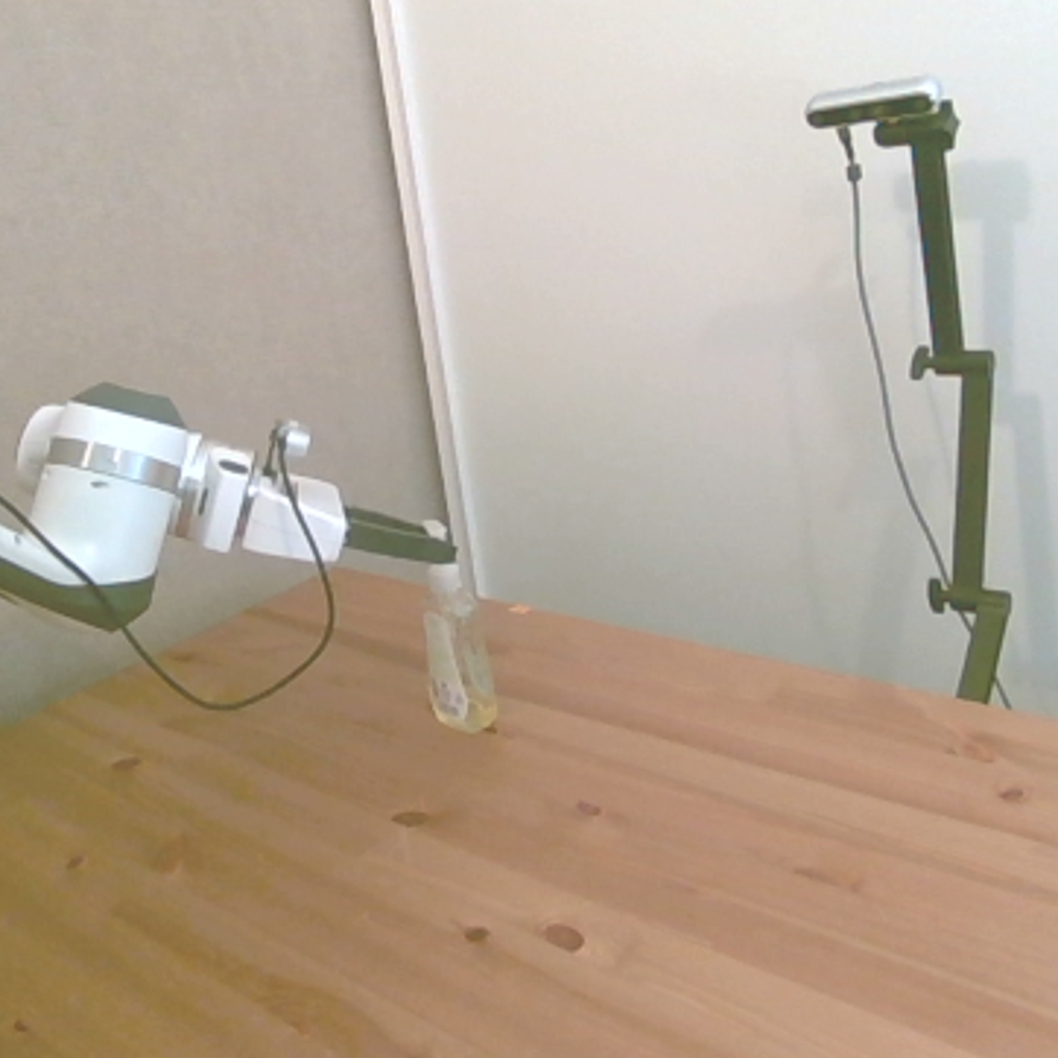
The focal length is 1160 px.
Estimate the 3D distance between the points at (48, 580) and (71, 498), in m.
0.067
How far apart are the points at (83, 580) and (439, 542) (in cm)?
29.2
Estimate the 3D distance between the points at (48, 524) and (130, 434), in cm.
8.4
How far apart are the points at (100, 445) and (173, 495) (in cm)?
6.7
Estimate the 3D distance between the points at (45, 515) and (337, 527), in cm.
20.8
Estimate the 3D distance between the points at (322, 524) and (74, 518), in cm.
17.7
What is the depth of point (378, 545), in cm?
94.9
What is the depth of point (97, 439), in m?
0.814
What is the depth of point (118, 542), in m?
0.811
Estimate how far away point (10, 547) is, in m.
0.730
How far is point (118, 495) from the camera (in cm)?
81.3
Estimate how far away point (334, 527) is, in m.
0.881
